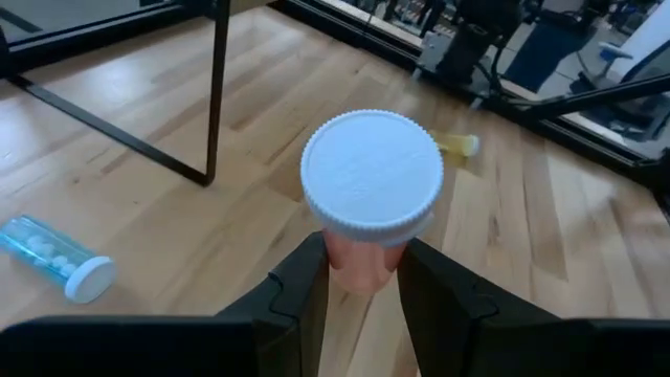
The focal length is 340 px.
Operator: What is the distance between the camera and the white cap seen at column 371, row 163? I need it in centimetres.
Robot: 6.6
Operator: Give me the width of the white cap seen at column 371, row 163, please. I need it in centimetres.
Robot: 2.7
